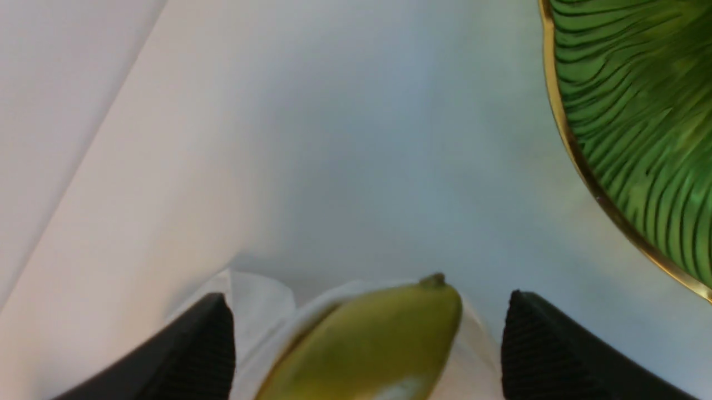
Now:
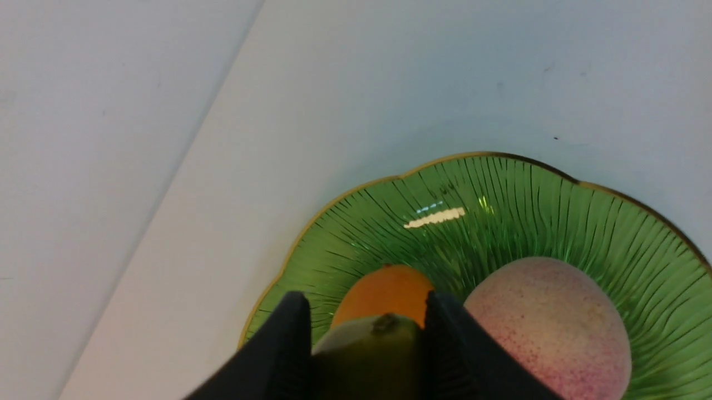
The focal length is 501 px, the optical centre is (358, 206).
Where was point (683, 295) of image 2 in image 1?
out of view
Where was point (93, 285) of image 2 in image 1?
out of view
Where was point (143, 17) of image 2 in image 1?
out of view
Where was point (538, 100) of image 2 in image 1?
out of view
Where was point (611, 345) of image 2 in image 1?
out of view
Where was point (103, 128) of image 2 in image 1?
out of view
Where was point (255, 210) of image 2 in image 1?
out of view
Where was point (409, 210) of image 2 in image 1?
out of view
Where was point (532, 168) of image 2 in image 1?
out of view
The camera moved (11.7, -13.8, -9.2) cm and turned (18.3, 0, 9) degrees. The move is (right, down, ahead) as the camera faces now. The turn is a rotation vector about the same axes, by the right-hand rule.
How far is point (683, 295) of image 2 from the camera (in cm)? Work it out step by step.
In image 1: out of view, so can't triangulate
Estimated depth ≈ 23.3 cm
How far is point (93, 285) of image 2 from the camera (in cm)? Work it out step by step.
In image 1: out of view, so can't triangulate
Estimated depth ≈ 34.2 cm
